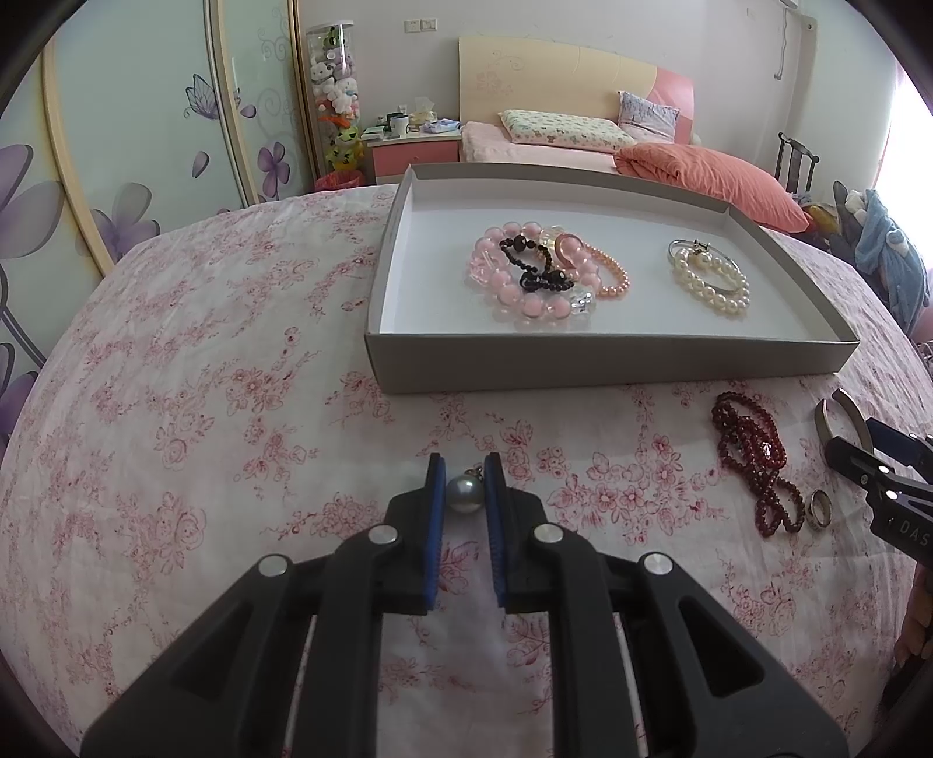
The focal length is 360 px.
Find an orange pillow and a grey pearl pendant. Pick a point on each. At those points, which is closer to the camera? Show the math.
Orange pillow: pixel (711, 175), depth ≈ 82.3 cm
Grey pearl pendant: pixel (464, 497), depth ≈ 11.7 cm
Comparison: 11.7 < 82.3
Answer: grey pearl pendant
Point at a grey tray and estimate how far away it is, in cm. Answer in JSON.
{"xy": [612, 364], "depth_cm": 13.9}
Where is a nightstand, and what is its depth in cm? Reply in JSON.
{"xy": [409, 151], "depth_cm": 152.4}
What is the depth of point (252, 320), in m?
0.185
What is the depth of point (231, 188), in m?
1.001
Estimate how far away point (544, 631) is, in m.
0.092
